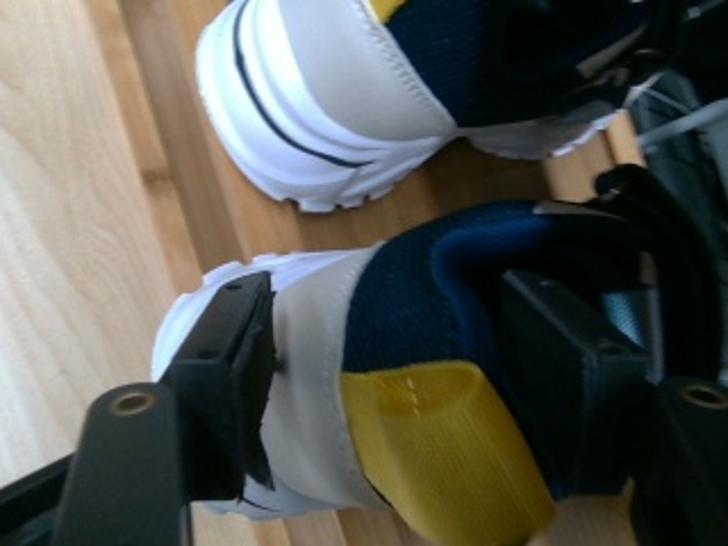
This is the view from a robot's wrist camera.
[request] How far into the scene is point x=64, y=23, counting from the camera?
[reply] About 32.7 centimeters
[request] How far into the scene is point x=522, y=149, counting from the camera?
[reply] About 23.3 centimeters
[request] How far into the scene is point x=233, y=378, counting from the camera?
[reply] About 7.1 centimeters
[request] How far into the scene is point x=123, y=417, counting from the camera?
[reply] About 6.2 centimeters
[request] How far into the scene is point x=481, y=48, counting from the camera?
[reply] About 12.9 centimeters
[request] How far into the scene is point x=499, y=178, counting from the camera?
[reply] About 24.1 centimeters
